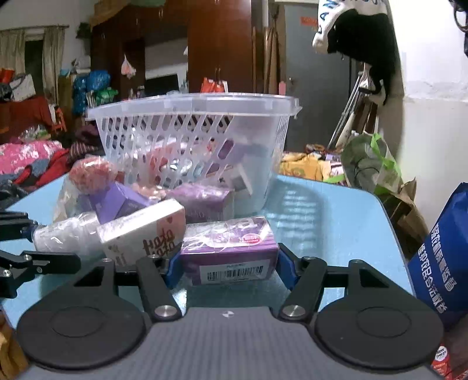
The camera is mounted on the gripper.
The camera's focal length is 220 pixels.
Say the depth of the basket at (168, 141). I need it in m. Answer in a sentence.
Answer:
The basket at (168, 141) sits about 0.224 meters away.
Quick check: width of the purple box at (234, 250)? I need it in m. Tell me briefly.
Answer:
The purple box at (234, 250): about 0.038 meters.
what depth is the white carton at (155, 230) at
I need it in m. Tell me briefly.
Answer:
Maybe 0.154 meters.
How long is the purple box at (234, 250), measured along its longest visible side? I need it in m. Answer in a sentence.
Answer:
My estimate is 0.053 meters.
